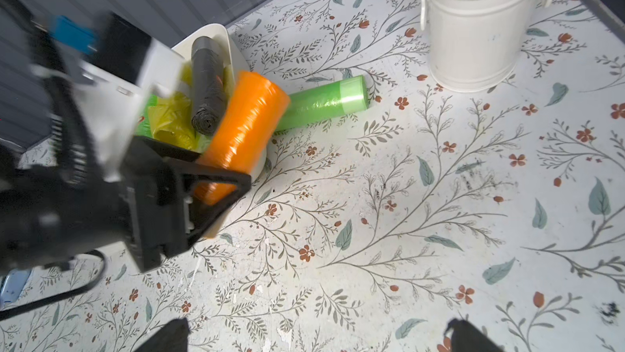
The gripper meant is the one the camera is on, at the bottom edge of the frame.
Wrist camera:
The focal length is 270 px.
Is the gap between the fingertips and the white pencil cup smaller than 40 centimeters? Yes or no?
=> yes
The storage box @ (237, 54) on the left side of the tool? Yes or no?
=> yes
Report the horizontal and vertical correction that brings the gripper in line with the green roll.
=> 0.0 centimeters to the right, then 2.6 centimeters up
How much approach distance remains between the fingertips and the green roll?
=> 28.0 centimeters
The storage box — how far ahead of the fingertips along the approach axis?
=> 36.9 centimeters
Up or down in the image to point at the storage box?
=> up
